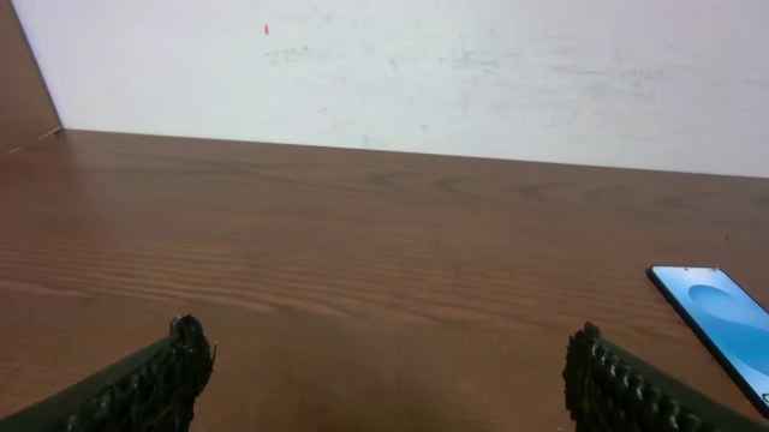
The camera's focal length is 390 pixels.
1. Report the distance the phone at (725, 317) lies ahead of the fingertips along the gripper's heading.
7.5 inches
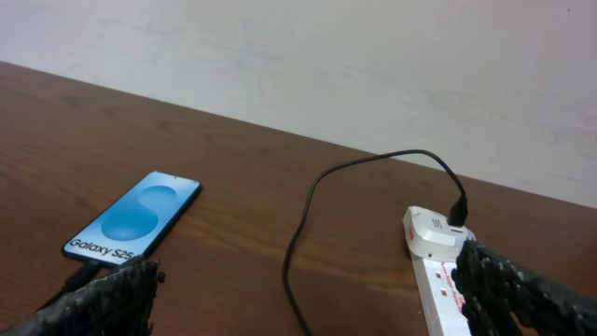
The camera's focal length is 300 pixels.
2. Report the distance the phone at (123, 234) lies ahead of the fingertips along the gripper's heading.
7.1 inches
